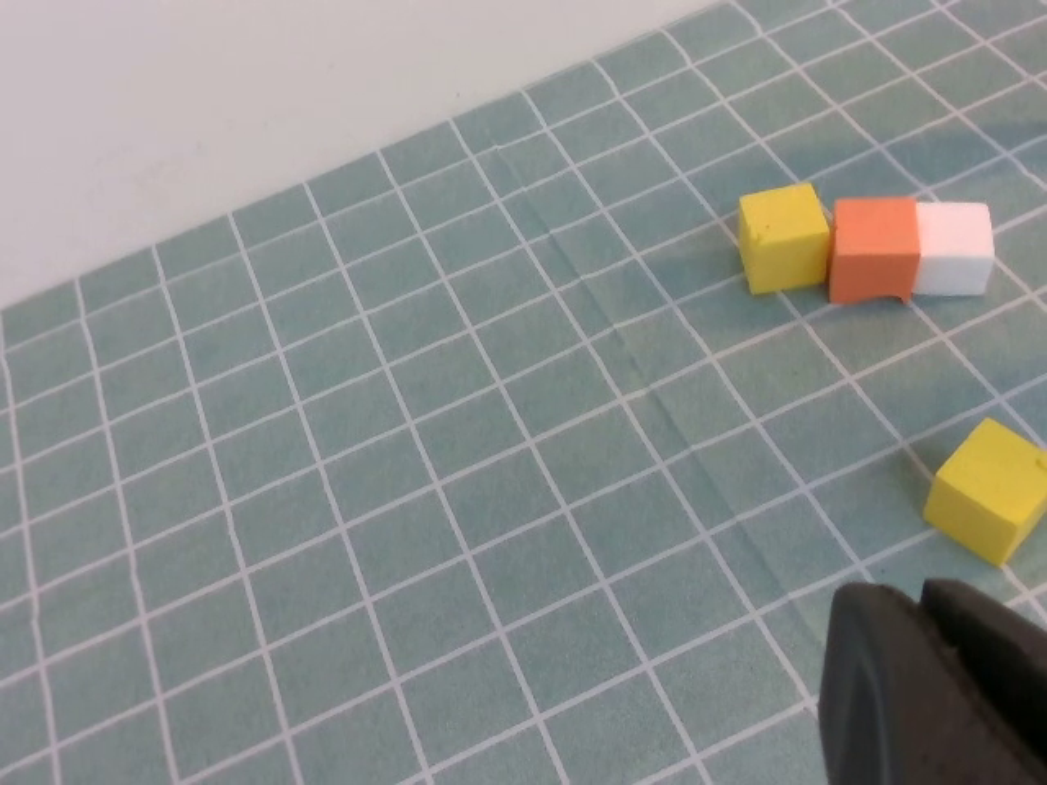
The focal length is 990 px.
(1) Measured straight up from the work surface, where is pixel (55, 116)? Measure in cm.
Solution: It's 10.2 centimetres up.
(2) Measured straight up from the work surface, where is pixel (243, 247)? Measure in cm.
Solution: Its height is 0.0 centimetres.
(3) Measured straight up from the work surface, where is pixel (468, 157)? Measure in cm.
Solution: It's 0.0 centimetres up.
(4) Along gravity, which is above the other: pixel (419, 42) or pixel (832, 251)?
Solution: It's pixel (419, 42).
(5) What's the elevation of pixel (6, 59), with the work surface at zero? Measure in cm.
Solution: It's 14.1 centimetres up.
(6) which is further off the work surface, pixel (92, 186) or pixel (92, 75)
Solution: Pixel (92, 75) is higher.
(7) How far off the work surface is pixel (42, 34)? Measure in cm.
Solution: It's 14.6 centimetres up.
